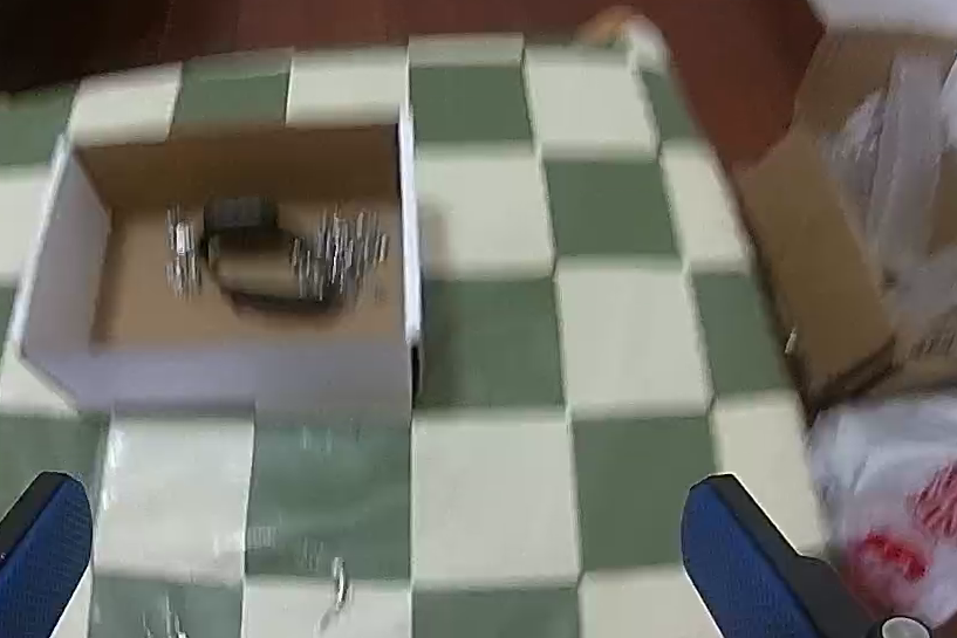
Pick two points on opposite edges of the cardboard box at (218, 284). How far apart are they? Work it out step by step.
Actual span ~ 13.9 cm
Edge pixels: (218, 129), (218, 409)
Span in the image = 409 - 129 = 280 px
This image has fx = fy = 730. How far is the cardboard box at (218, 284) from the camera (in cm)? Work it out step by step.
Distance from the camera = focal length * actual span / span in the image = 730 * 13.9 / 280 = 36.2 cm
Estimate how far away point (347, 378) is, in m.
0.316
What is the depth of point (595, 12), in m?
1.127
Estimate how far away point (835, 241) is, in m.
0.677
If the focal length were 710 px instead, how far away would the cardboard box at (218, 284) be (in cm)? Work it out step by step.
Distance from the camera = focal length * actual span / span in the image = 710 * 13.9 / 280 = 35.2 cm
